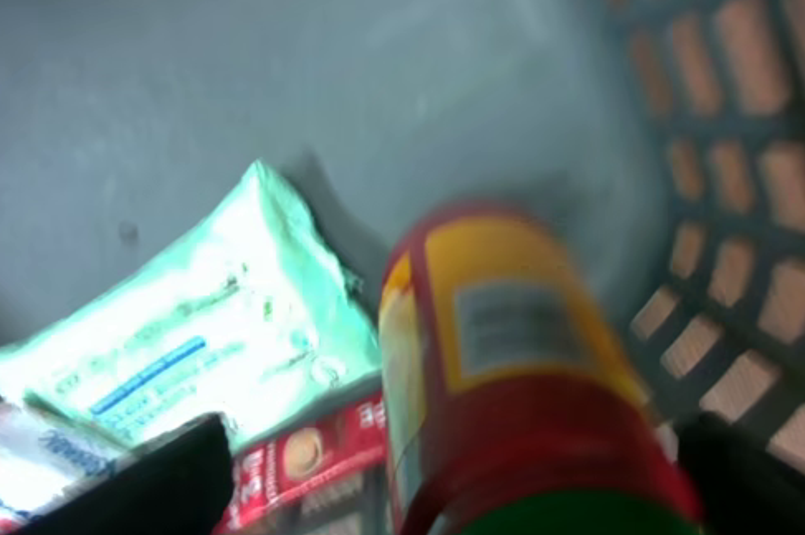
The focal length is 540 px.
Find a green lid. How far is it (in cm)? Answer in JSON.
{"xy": [569, 519], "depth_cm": 6.2}
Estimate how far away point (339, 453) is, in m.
0.199
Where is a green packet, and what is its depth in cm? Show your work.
Location: (232, 334)
Opposite edges: (94, 425), (333, 256)
Apparent size = √((333 - 94)² + (425 - 256)²) = 293 px
True size ≈ 10.4 cm
Distance from the camera = focal length × true size / apparent size = 540 × 10.4 / 293 = 19.2 cm
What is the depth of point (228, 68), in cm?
17.9
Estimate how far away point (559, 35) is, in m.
0.179
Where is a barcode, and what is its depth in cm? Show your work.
Location: (511, 312)
Opposite edges: (458, 330), (570, 321)
Apparent size = √((570 - 458)² + (330 - 321)²) = 112 px
True size ≈ 2.1 cm
Distance from the camera = focal length × true size / apparent size = 540 × 2.1 / 112 = 10.1 cm
